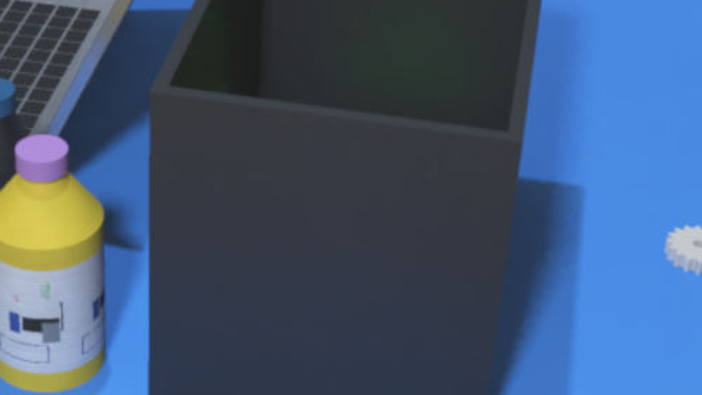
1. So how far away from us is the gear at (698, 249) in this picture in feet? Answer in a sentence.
As far as I can tell, the gear at (698, 249) is 4.0 feet from the camera.
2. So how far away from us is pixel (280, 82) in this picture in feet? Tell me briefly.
Pixel (280, 82) sits 4.1 feet from the camera.
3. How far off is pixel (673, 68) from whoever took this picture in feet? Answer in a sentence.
From where the picture was taken, pixel (673, 68) is about 4.7 feet away.
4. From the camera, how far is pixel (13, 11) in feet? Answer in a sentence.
From where the picture was taken, pixel (13, 11) is about 4.7 feet away.
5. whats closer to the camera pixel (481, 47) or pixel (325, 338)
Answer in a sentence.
Out of pixel (481, 47) and pixel (325, 338), closest to the camera is pixel (325, 338).
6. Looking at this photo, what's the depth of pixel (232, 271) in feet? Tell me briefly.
Looking through the camera, pixel (232, 271) is about 3.2 feet away.
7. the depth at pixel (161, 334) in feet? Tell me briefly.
The camera sees pixel (161, 334) at a depth of 3.3 feet.
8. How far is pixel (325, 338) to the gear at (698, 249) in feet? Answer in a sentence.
Pixel (325, 338) and the gear at (698, 249) sit about 1.1 feet from each other.
